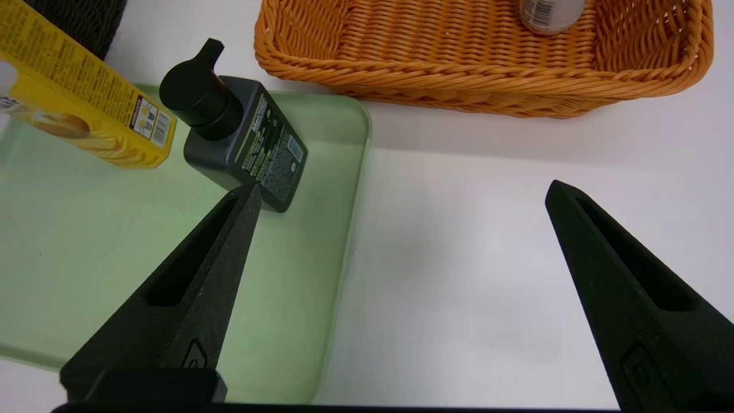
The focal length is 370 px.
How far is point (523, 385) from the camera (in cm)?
25.4
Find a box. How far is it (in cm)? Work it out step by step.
Position in the image: (65, 93)
Edge pixels: (44, 130), (98, 58)
Size in the image = sqrt((98 - 44)**2 + (130 - 58)**2) = 90 px
Actual size ~ 6.7 cm
Distance = focal length * actual size / size in the image = 370 * 6.7 / 90 = 27.5 cm
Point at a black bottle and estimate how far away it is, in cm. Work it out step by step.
Position in the image: (243, 147)
Edge pixels: (194, 167), (274, 103)
Size in the image = sqrt((274 - 194)**2 + (167 - 103)**2) = 102 px
Actual size ~ 6.8 cm
Distance = focal length * actual size / size in the image = 370 * 6.8 / 102 = 24.7 cm
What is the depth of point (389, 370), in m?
0.270
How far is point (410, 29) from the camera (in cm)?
34.8
